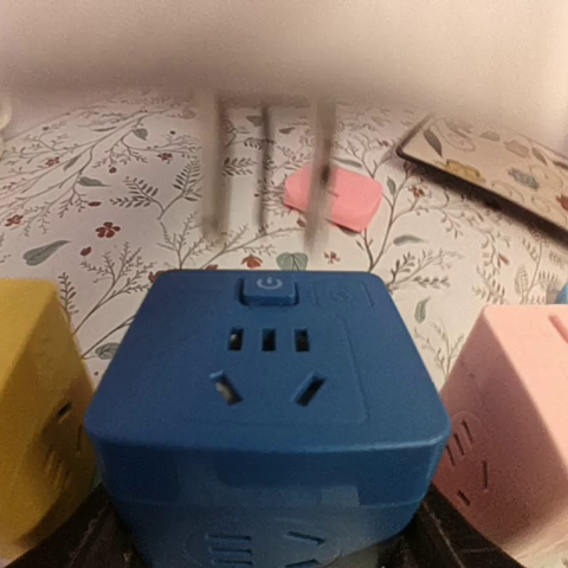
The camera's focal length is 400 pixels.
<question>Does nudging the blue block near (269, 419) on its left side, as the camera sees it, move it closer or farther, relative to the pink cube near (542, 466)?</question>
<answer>Closer</answer>
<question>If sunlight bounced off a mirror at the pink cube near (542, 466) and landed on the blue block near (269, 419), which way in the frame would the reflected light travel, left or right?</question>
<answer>Left</answer>
